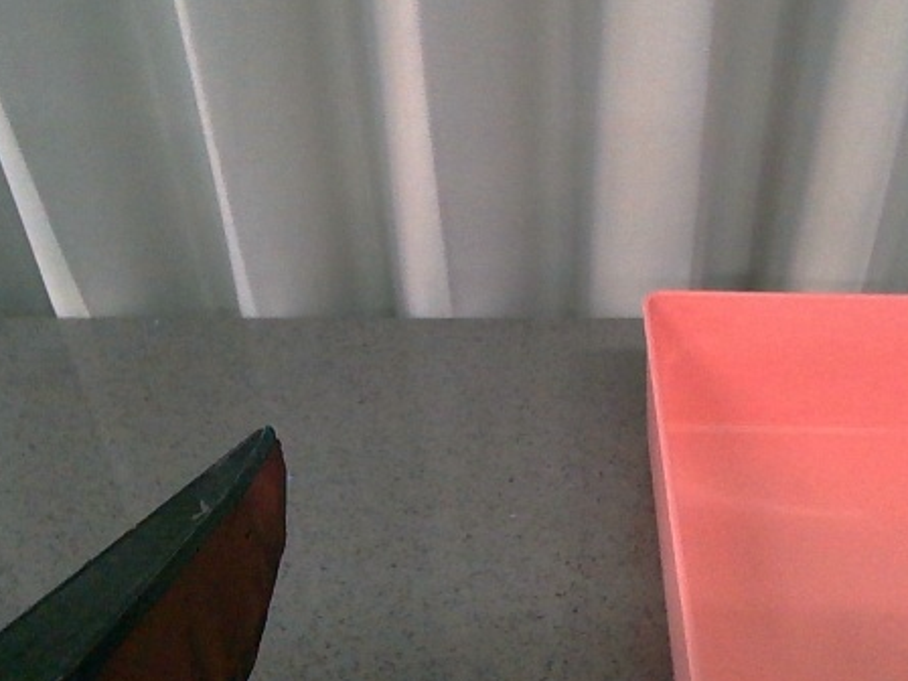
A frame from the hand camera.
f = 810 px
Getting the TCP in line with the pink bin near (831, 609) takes 0.147 m to the right and 0.299 m down.
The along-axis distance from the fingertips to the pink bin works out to 0.200 m.
